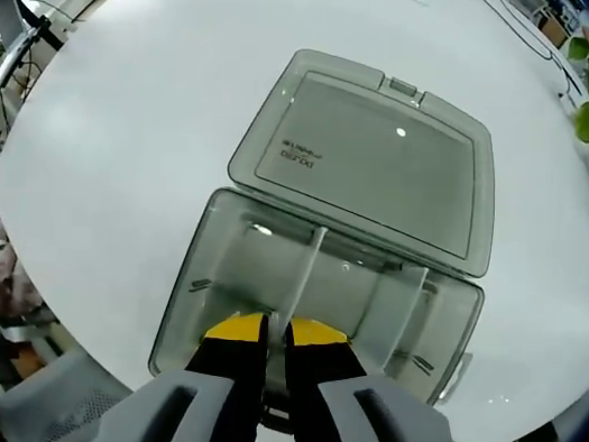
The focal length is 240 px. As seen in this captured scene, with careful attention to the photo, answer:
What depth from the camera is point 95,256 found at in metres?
0.153

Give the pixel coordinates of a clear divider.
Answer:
(306,274)

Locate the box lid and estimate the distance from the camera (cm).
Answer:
(366, 150), 13.3 cm

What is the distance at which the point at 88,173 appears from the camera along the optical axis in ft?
0.544

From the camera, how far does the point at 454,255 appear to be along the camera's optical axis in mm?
117

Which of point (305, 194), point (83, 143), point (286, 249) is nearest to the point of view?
point (305, 194)

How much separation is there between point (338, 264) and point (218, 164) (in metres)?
0.109

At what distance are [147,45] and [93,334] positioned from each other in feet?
1.096

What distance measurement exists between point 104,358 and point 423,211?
0.283 meters

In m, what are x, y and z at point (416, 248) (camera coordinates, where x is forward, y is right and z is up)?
(0.112, 0.064, -0.015)

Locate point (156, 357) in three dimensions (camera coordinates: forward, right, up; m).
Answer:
(0.098, -0.073, -0.076)

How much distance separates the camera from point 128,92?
179 millimetres

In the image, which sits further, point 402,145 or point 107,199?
point 107,199

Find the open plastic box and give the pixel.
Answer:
(189, 278)

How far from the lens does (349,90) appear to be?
0.462ft

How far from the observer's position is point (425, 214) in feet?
0.409

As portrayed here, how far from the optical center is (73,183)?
0.542ft

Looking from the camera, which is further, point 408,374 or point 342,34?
point 342,34

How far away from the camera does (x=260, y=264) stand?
5.87 inches

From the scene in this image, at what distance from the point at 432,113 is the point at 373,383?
0.166 m
